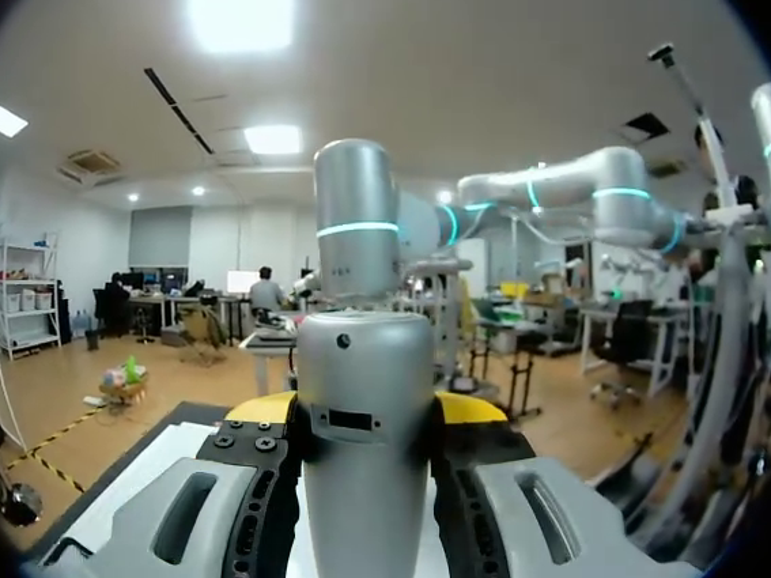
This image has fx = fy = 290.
In the real world, how wide is the silver cylinder located at column 356, row 196, in millimeters? A rough figure will do. Answer: 94
Please report the distance between the lens and the silver cylinder located at column 356, row 196. In millimeters, please. A rough figure will do. Answer: 321
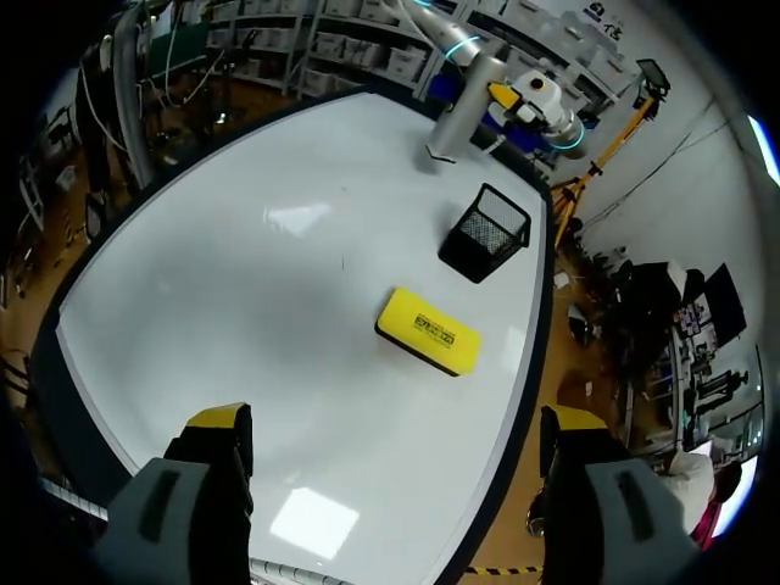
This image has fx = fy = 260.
Please report the distance between the lens and the yellow eraser. In millimeters, please. A rough figure will do. Answer: 266
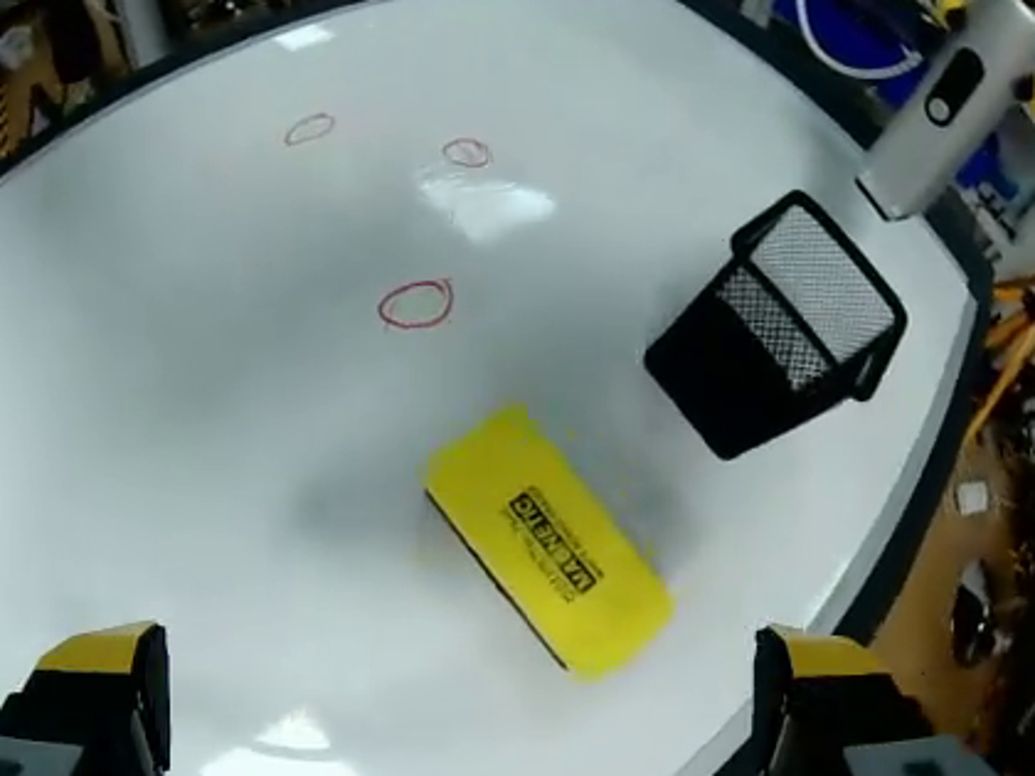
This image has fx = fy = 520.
Please report the distance between the lens and the red circle located at column 439, row 286. In millimeters, please. A rough figure will do. Answer: 256
